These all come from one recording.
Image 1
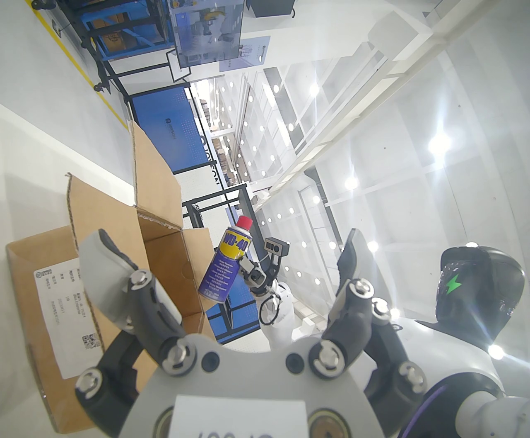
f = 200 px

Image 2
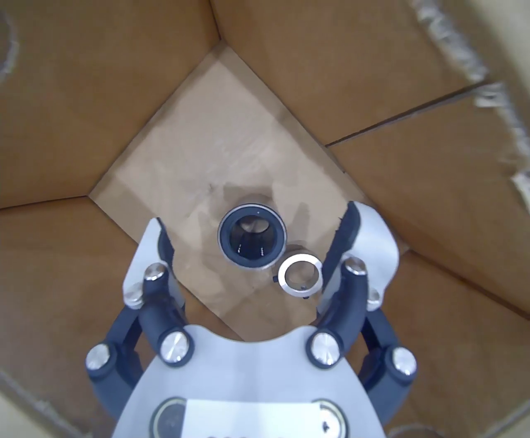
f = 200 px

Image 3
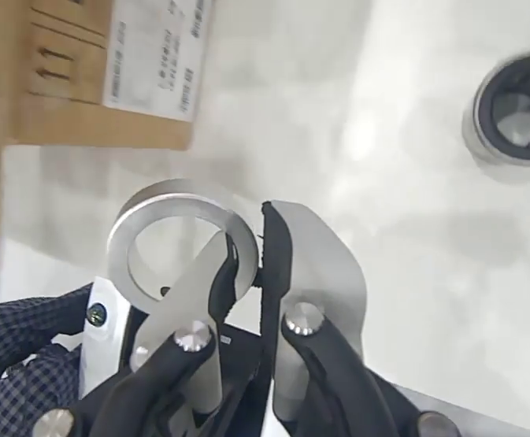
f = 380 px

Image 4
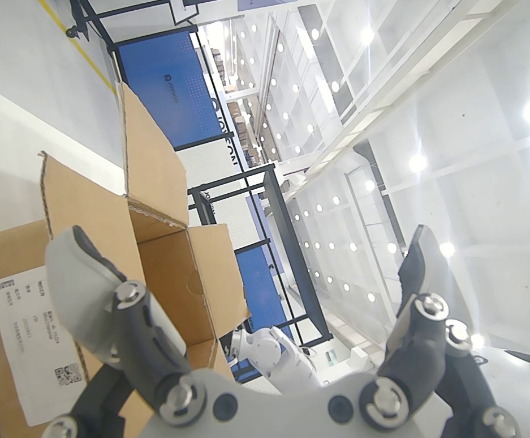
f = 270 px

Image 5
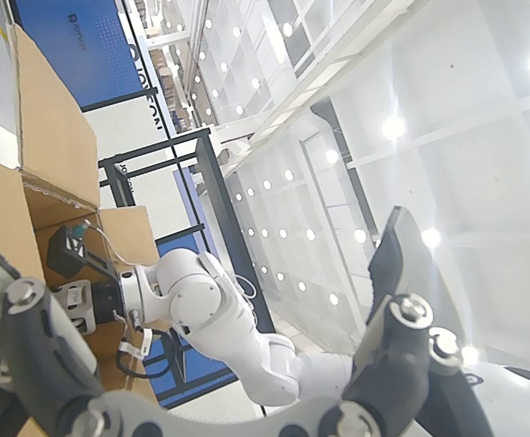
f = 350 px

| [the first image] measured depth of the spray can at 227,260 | 0.43 m |
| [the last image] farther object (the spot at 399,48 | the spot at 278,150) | The spot at 278,150 |
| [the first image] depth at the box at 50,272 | 0.20 m |
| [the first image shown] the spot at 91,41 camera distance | 2.08 m |
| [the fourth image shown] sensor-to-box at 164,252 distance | 0.54 m |
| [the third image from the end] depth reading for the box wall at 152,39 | 0.25 m |
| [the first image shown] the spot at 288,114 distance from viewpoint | 5.59 m |
